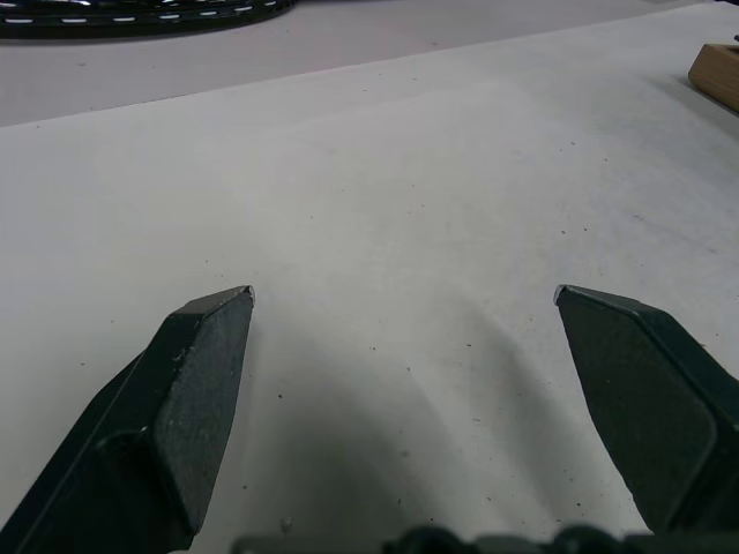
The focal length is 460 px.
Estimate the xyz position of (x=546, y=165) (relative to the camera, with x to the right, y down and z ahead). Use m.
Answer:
(0.079, -0.051, 0.202)

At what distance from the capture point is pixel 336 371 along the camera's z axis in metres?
0.116

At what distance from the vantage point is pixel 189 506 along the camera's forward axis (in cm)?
6.7

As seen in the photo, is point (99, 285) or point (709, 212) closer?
point (99, 285)

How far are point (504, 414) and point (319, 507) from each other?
0.162 ft

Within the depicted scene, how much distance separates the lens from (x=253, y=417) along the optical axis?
10.4 centimetres

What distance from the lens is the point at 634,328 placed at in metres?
0.075

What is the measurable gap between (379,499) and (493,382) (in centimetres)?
4.3

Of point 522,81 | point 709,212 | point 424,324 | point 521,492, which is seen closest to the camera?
point 521,492

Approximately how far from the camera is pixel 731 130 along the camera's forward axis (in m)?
0.252

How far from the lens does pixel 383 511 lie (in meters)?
0.094

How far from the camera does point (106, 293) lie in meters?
0.121

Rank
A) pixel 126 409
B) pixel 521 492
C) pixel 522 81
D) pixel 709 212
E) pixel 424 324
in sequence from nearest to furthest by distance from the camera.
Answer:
pixel 126 409
pixel 521 492
pixel 424 324
pixel 709 212
pixel 522 81

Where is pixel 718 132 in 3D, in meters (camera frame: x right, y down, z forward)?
(0.193, -0.082, 0.249)

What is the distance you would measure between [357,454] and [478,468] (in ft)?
0.090

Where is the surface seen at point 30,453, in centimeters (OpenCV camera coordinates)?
(-6.7, 3.5, 8.9)

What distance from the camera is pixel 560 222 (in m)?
0.173

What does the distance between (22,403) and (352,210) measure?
107 millimetres

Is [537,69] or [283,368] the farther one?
[537,69]

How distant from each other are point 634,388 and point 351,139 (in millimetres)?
153

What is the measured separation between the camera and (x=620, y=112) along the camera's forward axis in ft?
0.828

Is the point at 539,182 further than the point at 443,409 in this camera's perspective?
Yes

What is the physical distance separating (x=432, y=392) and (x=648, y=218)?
130 millimetres
